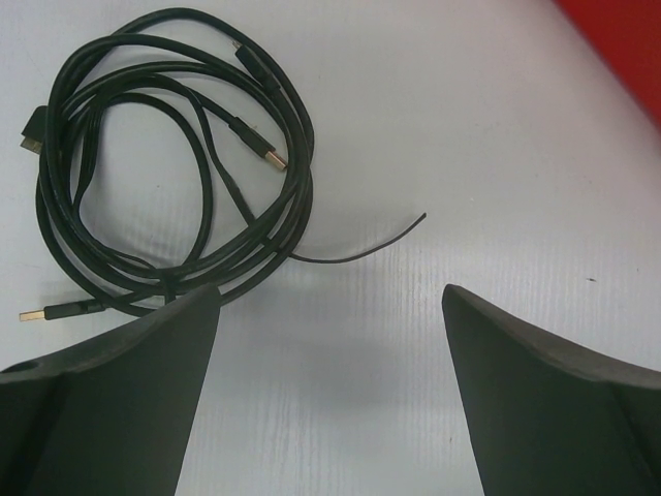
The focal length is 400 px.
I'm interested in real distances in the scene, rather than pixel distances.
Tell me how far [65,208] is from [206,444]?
0.148 metres

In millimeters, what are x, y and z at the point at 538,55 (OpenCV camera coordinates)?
(122, -117, 236)

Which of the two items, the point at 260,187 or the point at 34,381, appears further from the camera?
the point at 260,187

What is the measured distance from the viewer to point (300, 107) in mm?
226

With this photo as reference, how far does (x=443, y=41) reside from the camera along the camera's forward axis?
0.236 meters

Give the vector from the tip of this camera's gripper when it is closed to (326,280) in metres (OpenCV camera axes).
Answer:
(-0.001, -0.002, 0.077)

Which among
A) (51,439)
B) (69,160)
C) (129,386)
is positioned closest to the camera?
(51,439)

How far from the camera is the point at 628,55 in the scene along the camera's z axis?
0.712 ft

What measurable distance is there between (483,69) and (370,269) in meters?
0.135

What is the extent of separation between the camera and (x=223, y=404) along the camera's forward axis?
0.729 ft

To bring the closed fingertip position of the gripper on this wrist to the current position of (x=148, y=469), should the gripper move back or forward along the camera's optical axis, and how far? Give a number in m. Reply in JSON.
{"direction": "back", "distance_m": 0.054}

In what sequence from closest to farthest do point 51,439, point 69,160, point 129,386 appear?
1. point 51,439
2. point 129,386
3. point 69,160

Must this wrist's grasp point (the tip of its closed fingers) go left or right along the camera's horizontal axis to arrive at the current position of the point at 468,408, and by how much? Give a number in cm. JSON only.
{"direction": "right", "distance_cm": 4.4}

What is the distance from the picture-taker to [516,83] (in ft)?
0.772

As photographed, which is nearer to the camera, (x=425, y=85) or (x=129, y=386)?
(x=129, y=386)

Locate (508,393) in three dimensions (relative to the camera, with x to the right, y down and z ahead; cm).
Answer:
(4.2, 3.3, 9.6)

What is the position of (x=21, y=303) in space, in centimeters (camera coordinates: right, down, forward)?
(-17.4, 2.8, 22.3)

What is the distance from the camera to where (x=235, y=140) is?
0.756 ft

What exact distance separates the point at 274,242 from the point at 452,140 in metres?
0.118

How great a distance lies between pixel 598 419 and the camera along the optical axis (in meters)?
0.064

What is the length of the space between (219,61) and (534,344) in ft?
0.711

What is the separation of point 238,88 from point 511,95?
0.160 meters

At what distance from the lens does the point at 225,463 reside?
22.0cm

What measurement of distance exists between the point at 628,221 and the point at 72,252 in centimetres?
31.8

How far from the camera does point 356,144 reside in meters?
0.232

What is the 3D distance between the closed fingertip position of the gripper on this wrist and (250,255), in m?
0.086
